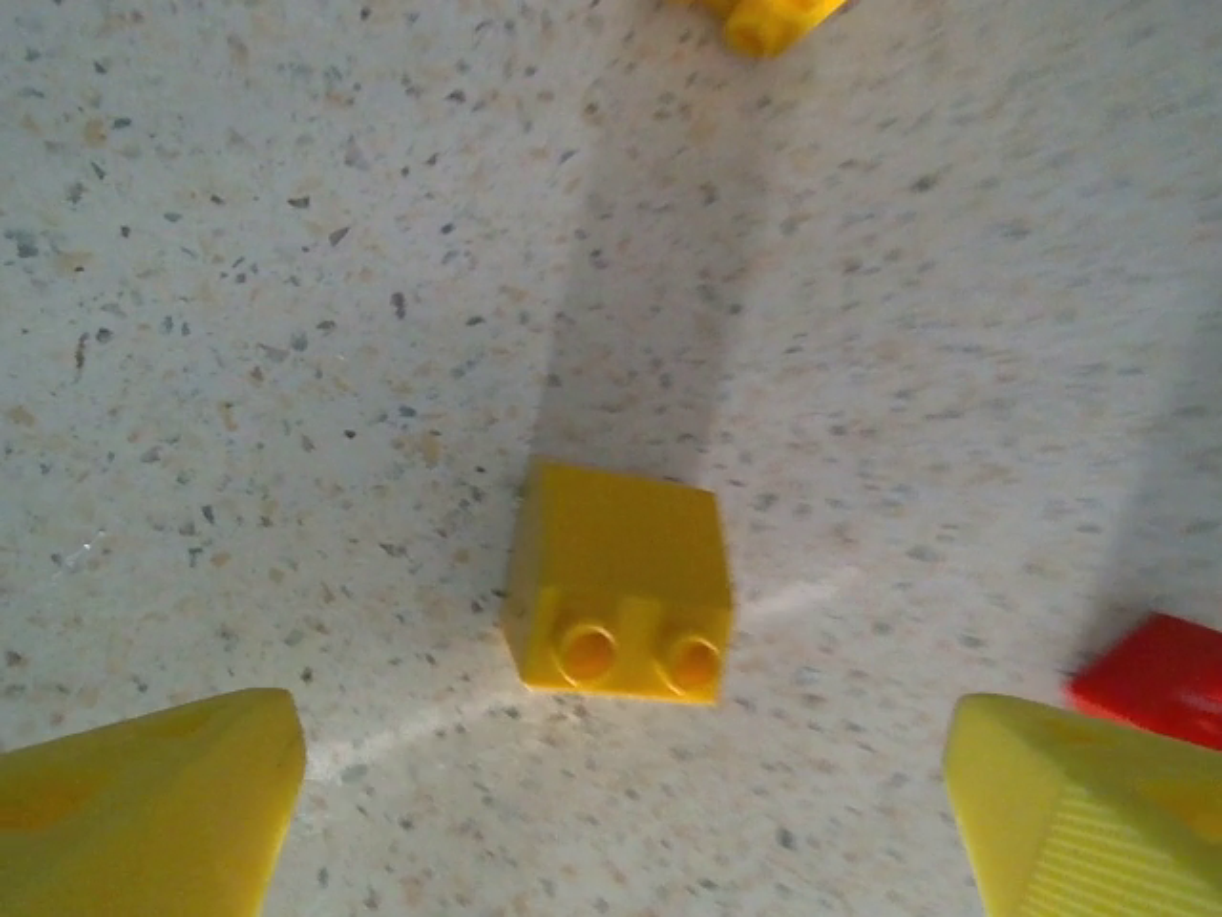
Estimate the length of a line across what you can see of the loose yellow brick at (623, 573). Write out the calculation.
True span ≈ 3.6 cm
Edge pixels: (607, 696), (636, 477)
Span in pixels = √((636 − 607)² + (696 − 477)²) = 221 px
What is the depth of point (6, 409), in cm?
11.1
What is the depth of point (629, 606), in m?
0.109
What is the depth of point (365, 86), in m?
0.119
